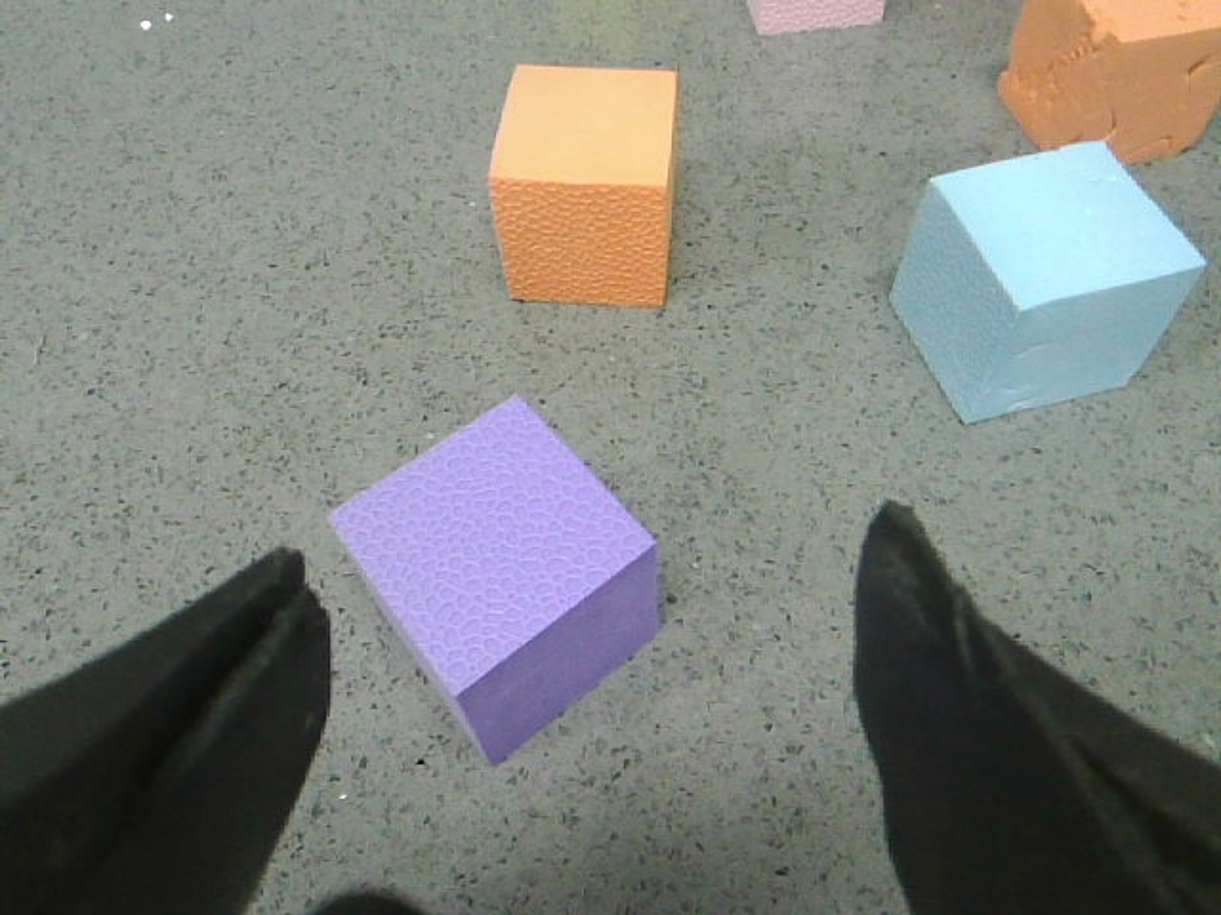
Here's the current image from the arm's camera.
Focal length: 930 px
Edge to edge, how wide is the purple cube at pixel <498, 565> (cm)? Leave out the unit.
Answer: 6.1
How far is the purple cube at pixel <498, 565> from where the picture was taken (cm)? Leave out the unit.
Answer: 22.6
